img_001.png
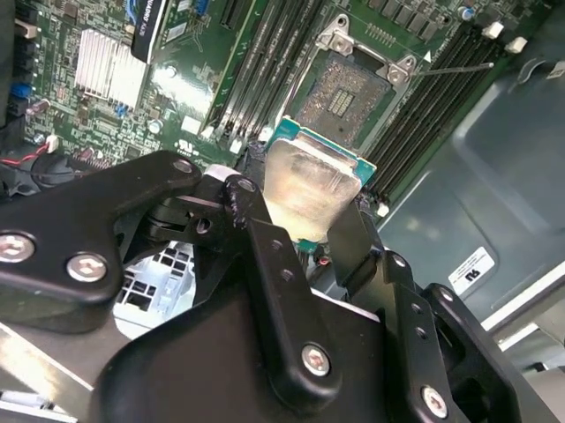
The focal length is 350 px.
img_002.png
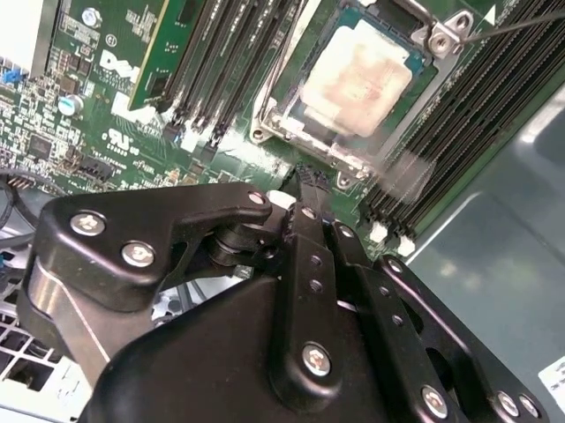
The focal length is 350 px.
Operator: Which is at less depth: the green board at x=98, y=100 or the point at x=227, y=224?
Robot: Going with the point at x=227, y=224.
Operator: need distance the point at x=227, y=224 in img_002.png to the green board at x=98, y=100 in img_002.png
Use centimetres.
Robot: Just about 12.4 cm.
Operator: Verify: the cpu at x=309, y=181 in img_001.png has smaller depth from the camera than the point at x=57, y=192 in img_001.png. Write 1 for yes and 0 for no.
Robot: 0
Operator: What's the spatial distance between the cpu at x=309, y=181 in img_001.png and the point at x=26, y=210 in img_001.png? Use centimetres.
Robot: 9.9 cm
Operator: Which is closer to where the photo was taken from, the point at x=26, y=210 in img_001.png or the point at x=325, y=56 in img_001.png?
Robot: Looks like the point at x=26, y=210 in img_001.png.
